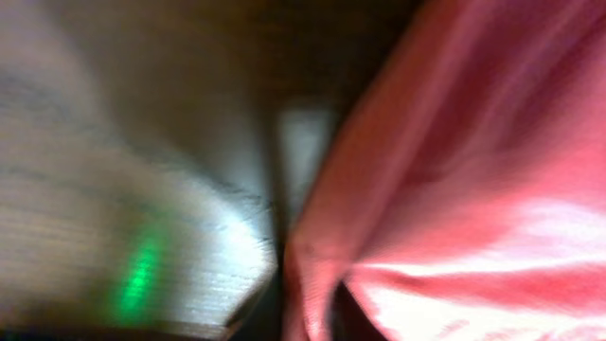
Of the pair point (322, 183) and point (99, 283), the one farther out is point (99, 283).
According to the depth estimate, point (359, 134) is 0.057 meters from the camera.
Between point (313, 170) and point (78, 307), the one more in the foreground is point (313, 170).
